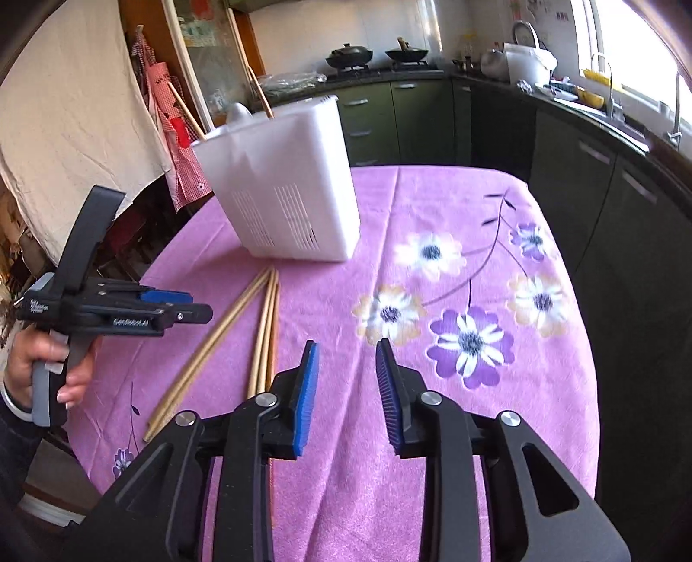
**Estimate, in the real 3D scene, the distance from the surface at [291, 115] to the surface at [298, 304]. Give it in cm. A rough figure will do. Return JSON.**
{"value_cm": 17}

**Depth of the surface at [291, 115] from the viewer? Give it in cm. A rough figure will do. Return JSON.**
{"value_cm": 16}

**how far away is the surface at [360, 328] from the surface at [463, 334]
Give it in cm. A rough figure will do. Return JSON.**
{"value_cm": 8}

